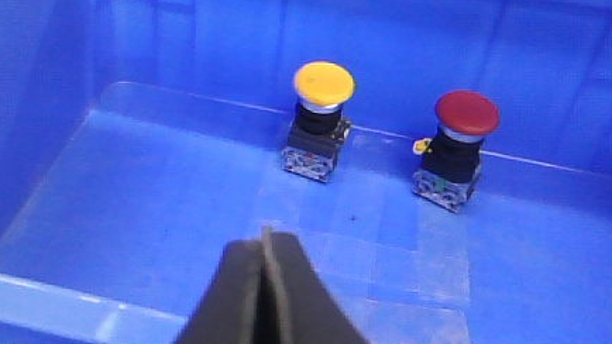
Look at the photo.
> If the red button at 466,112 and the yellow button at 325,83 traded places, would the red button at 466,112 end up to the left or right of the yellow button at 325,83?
Left.
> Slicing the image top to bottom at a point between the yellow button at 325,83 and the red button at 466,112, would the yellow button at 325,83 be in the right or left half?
Left.
